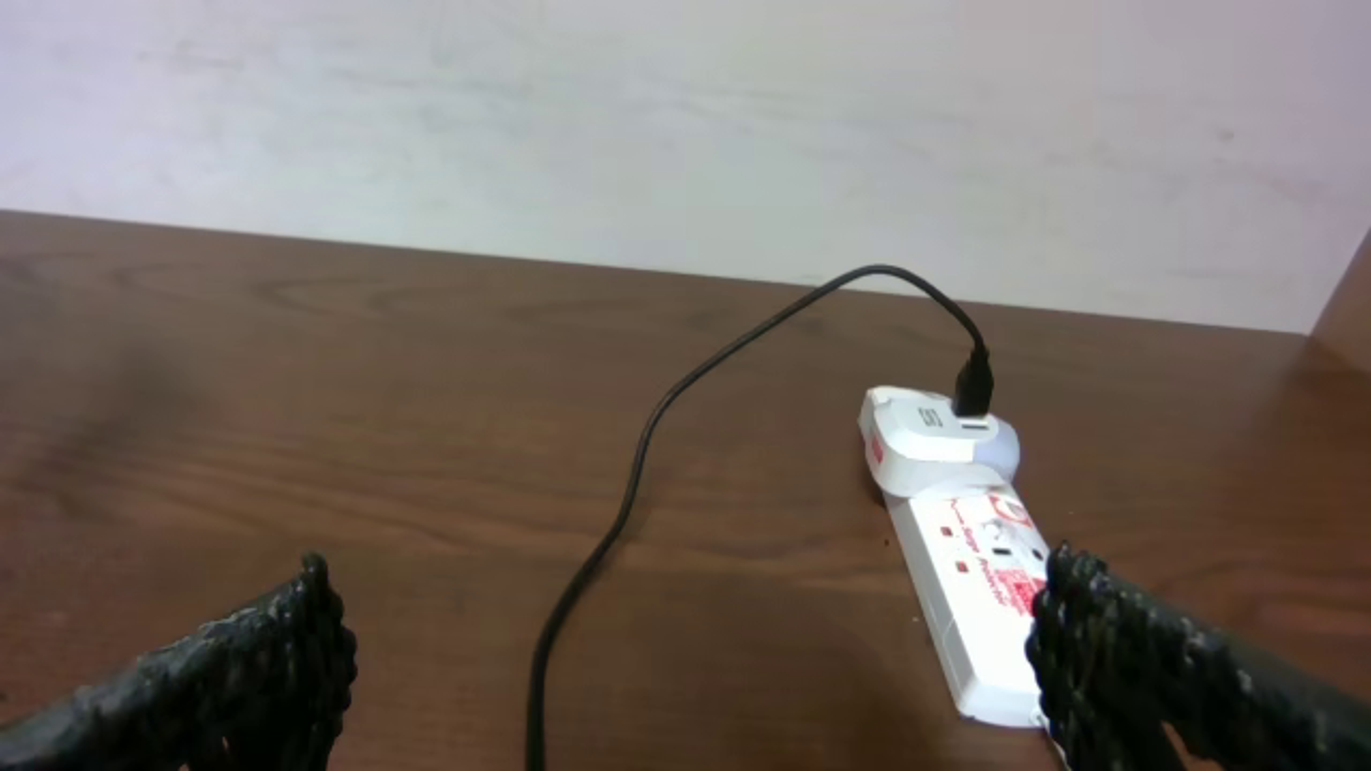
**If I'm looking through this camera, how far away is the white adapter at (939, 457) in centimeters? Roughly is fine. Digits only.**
33

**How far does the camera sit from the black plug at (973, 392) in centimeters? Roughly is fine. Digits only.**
34

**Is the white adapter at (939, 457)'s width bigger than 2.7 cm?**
Yep.

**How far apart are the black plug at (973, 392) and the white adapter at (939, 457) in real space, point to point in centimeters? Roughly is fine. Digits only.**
4

